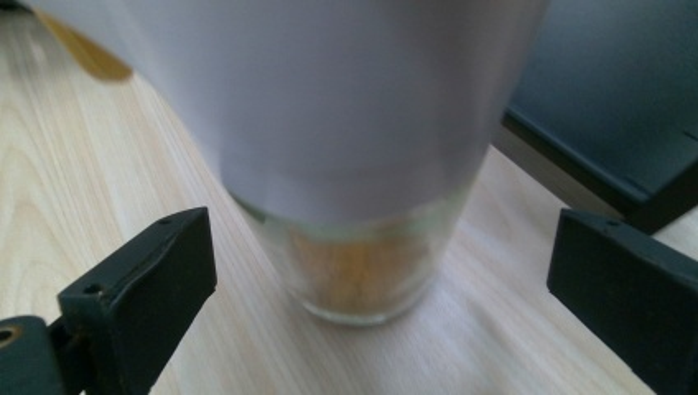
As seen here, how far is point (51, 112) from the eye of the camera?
0.237 meters

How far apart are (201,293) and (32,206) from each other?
17.2 centimetres

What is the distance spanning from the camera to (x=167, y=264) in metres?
0.075

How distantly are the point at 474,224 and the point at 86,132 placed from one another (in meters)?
0.241

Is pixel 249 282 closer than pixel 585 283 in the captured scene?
No

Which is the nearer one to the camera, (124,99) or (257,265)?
(257,265)

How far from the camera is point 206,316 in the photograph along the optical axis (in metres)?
0.158

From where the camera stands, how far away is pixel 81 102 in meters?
0.241

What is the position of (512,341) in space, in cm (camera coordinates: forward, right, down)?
(14.8, 6.8, 6.0)

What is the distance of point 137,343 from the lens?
66 mm

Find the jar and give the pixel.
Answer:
(354, 165)

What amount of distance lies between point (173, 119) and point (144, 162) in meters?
0.036

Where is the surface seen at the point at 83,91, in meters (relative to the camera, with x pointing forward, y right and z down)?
(0.249, -0.186, -0.074)

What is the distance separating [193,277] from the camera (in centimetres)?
8.7

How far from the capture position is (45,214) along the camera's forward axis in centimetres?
19.2

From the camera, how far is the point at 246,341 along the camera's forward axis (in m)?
0.152

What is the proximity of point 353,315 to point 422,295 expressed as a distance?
0.109ft

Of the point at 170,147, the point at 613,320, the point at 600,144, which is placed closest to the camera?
the point at 613,320
